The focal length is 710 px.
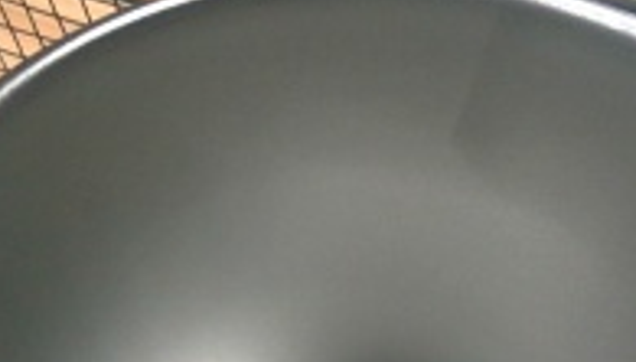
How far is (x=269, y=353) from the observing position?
14.6 cm

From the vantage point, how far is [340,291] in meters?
0.141

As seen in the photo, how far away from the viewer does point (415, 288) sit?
0.137 meters

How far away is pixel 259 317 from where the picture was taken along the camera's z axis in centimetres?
14.0

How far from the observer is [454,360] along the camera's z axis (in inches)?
5.51

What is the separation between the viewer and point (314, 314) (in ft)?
0.471

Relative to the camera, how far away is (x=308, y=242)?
133 millimetres
